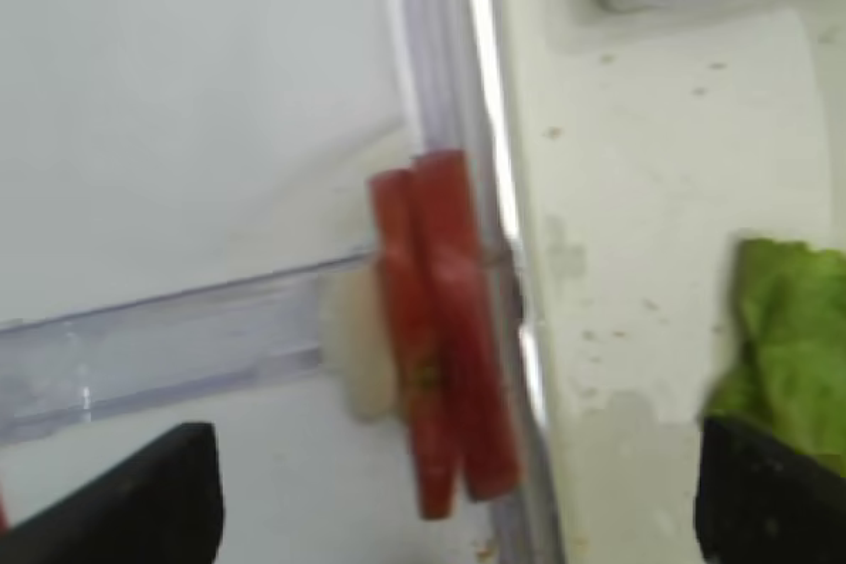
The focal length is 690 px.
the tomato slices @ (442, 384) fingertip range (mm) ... 48
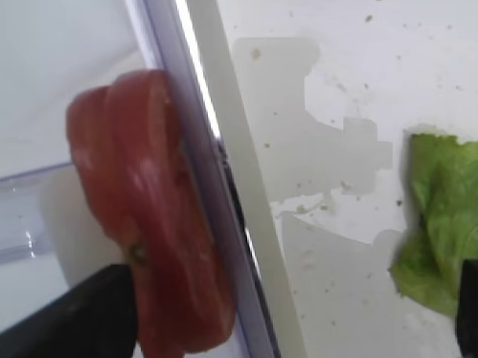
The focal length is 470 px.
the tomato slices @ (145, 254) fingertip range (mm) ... 49
